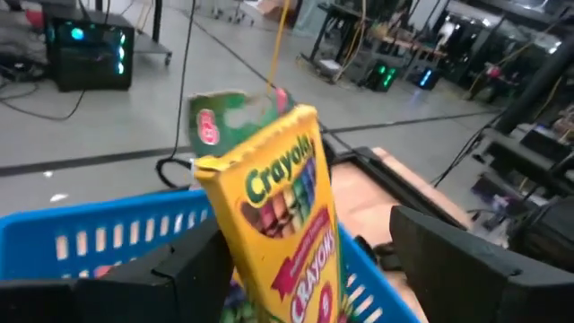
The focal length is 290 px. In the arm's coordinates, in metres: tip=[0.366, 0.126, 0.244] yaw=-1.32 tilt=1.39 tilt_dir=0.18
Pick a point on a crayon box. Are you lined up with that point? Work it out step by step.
Crayon box: at (278, 229)
Where the gripper would land if it went straight down: (316, 214)
Gap right in the picture ≈ -0.016 m
Gap up in the picture ≈ -0.018 m
Picture right, in the arm's axes = (cos(yaw), sin(yaw)) = (cos(-1.32), sin(-1.32)) = (0.248, -0.969)
Picture up, in the arm's axes = (-sin(yaw), cos(yaw)) = (0.969, 0.248)
Move = gap right * picture right + gap up * picture up = -0.016 * (0.248, -0.969) + (-0.018) * (0.969, 0.248) = (-0.021, 0.011) m
Goal = tip + move = (0.366, 0.126) + (-0.021, 0.011) = (0.345, 0.137) m
Length of the move = sqrt((-0.021)^2 + 0.011^2) = 0.024 m
Lined up (within 0.02 m)? 0.024 >= 0.02, so no
